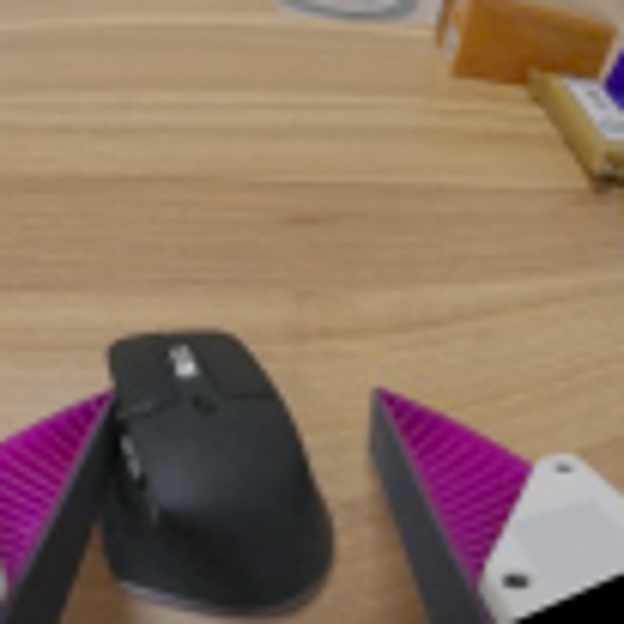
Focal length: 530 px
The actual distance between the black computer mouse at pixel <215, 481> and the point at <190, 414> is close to two centimetres.
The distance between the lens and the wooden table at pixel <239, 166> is thirty centimetres.
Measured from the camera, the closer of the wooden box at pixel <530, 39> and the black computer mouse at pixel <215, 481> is the black computer mouse.
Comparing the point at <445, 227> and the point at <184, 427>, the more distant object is the point at <445, 227>.
